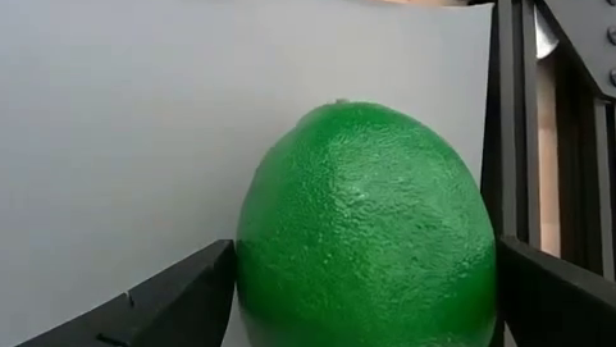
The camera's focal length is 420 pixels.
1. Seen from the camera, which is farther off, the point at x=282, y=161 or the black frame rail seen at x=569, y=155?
Farther: the black frame rail seen at x=569, y=155
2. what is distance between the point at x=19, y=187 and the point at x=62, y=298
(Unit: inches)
Close to 1.5 in.
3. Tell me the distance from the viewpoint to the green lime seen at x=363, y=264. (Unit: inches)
The depth is 3.3 in.
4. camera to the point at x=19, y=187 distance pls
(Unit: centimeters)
The camera is 13.4 cm from the point at x=19, y=187.
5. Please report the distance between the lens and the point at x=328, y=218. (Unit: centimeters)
Around 8.7 cm.
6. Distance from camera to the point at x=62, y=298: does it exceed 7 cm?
Yes
